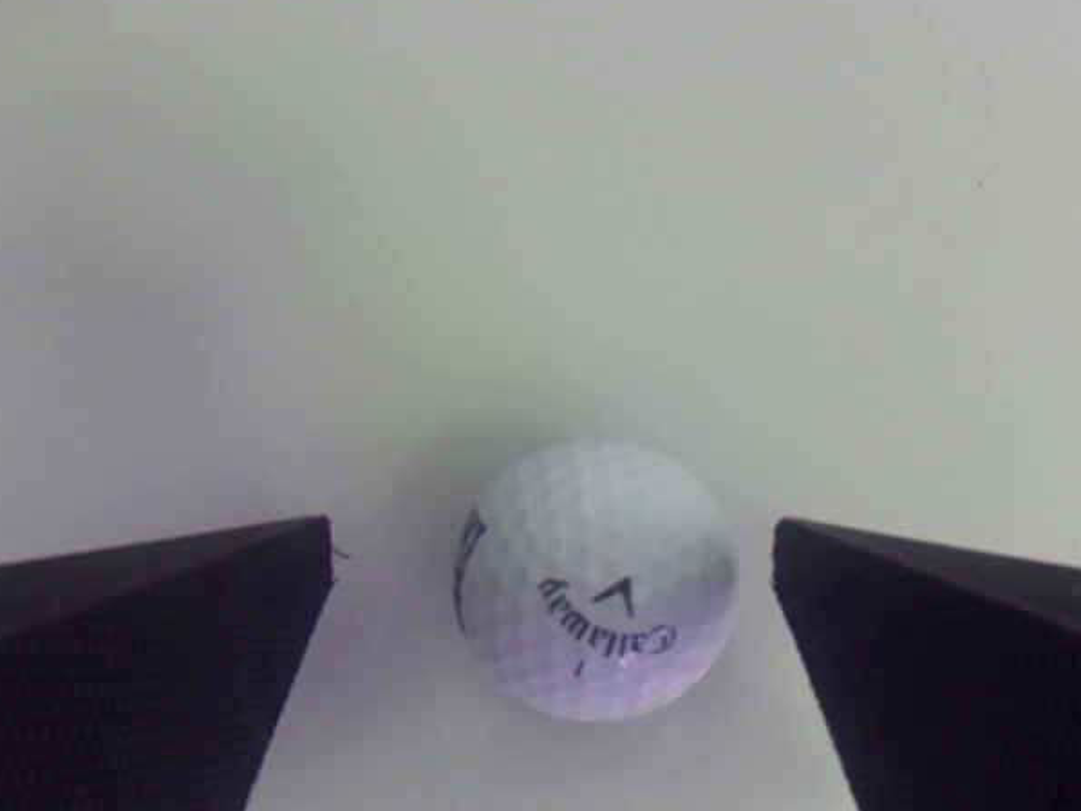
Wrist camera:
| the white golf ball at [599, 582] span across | 4 centimetres |
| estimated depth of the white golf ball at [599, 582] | 10 centimetres |
